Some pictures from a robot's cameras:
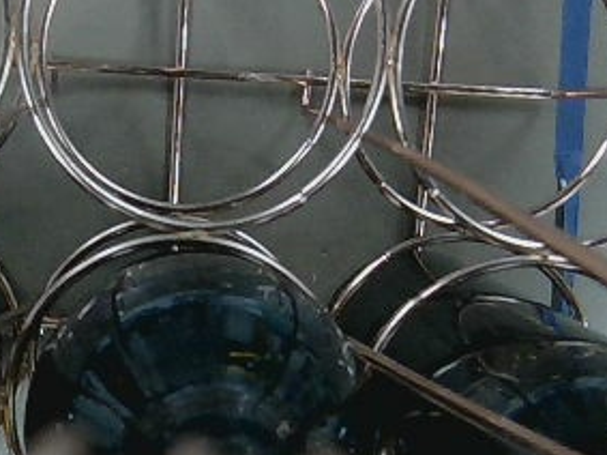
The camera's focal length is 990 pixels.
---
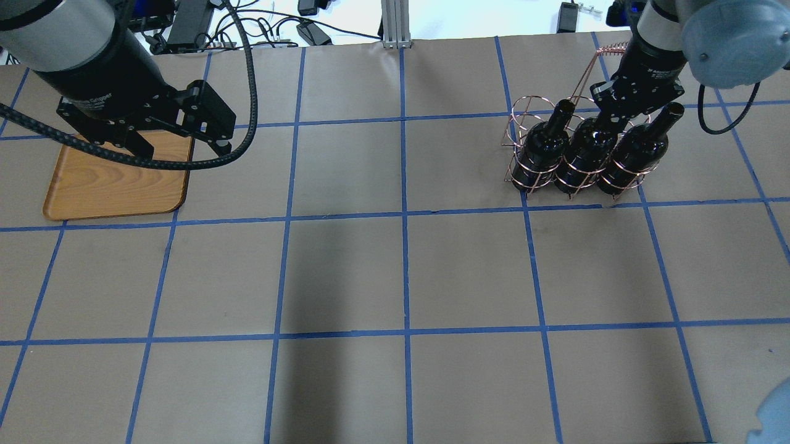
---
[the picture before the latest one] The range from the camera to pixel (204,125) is 0.347 meters.
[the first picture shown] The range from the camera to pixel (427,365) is 0.246 meters.
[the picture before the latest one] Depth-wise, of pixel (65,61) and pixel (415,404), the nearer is pixel (415,404).
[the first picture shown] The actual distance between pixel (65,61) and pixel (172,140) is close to 0.045 meters.
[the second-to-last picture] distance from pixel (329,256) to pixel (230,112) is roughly 0.061 meters
